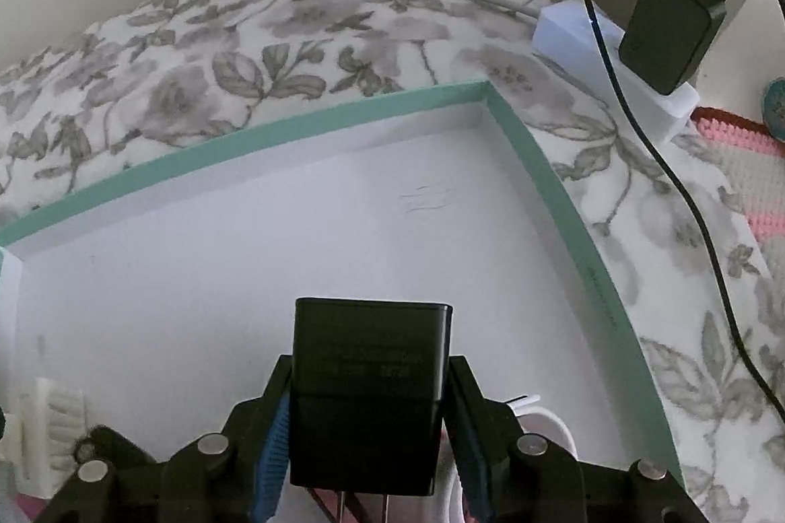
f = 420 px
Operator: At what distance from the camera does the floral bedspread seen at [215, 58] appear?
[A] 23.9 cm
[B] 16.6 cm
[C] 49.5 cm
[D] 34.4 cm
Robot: A
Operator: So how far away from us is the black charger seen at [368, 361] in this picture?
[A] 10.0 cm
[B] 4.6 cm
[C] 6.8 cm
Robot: A
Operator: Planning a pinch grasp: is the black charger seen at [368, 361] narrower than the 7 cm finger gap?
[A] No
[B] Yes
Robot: B
